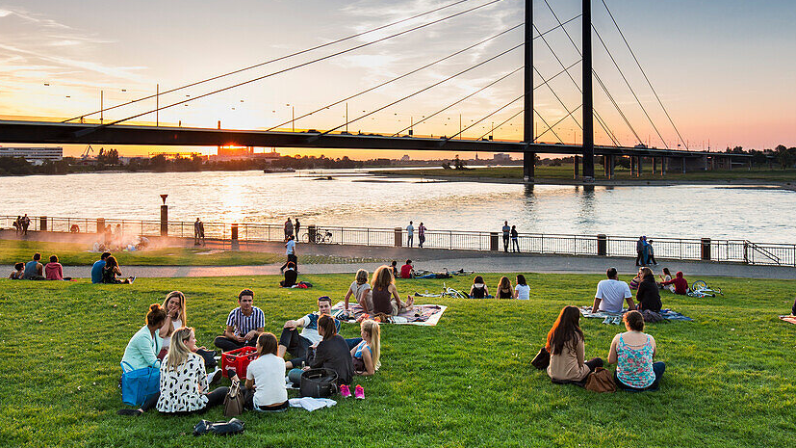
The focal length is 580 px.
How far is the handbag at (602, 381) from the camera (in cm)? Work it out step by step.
Endpoints: (584, 385), (615, 385)
Real size ~ 37.2 cm
Apparent size = 615 - 584 = 31 px
Depth = focal length * real size / apparent size = 580 * 37.2 / 31 = 696.0 cm
